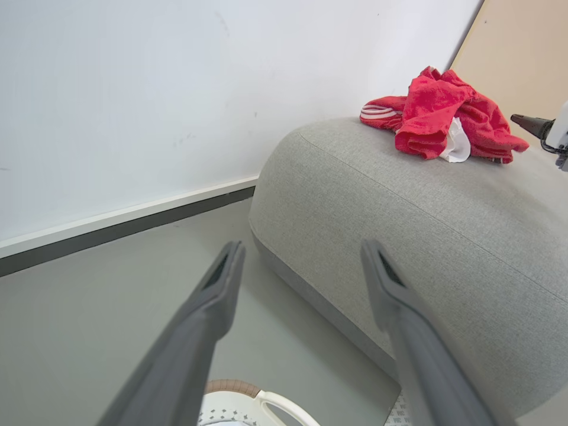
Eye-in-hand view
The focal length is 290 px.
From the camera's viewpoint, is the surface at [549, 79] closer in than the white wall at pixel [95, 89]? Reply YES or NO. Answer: NO
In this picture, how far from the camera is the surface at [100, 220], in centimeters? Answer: 54.6
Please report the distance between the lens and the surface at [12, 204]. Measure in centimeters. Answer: 43.5
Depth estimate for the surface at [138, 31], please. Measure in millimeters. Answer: 438
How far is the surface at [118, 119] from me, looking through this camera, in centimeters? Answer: 48.6
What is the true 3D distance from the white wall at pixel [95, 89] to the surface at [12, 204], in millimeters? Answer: 215
